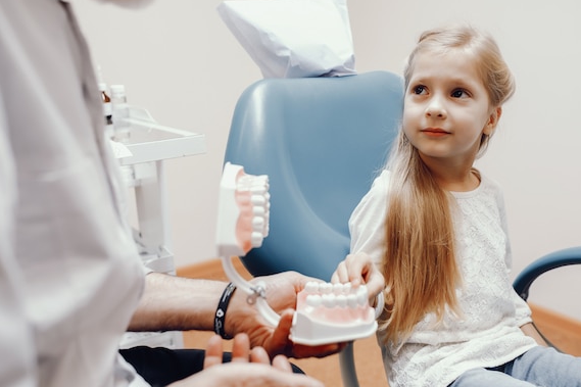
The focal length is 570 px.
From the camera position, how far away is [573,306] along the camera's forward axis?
186cm

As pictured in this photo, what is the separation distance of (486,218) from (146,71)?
158 cm

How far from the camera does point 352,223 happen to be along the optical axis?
1027 mm

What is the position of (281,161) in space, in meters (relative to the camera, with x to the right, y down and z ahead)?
(-0.02, -0.06, 1.06)

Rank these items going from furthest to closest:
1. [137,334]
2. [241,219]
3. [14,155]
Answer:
[137,334], [241,219], [14,155]

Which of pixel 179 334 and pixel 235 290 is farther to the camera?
pixel 179 334

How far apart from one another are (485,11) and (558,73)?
1.04 ft

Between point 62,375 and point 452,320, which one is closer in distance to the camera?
point 62,375

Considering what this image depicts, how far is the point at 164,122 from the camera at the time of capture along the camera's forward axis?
7.51 feet

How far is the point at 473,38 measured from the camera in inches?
39.4

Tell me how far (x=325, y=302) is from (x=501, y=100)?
0.58m

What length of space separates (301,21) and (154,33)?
1147 mm

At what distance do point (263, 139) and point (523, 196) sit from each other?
119 centimetres

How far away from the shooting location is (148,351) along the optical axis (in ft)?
2.99

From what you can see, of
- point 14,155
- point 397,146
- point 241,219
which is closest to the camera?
point 14,155

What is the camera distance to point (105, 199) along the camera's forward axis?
1.68 ft

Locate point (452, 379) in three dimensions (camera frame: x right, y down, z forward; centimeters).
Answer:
(25, 29, 87)

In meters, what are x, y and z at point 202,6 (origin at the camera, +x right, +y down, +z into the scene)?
(-0.36, -0.76, 2.30)

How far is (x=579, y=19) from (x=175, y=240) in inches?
66.6

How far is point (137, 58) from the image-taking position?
2.20m

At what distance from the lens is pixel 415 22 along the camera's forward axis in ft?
6.94

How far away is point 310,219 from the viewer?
1.05 meters

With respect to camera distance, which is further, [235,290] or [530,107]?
[530,107]
